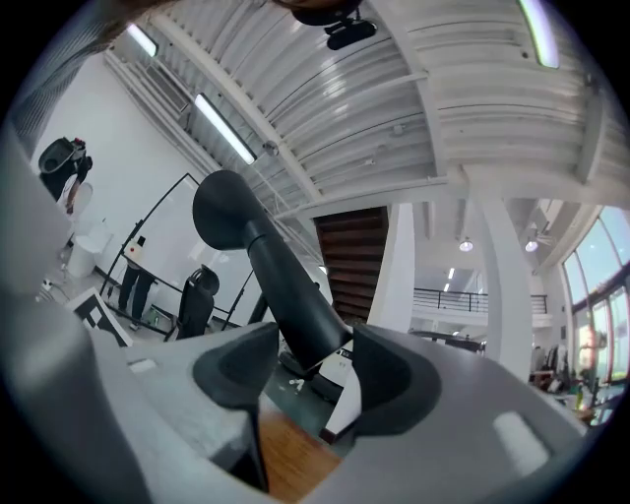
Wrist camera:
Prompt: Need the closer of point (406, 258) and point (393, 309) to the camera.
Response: point (393, 309)

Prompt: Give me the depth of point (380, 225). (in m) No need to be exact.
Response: 2.1 metres

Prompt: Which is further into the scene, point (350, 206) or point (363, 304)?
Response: point (363, 304)

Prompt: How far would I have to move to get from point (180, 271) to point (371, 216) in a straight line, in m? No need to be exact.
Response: 3.5 metres

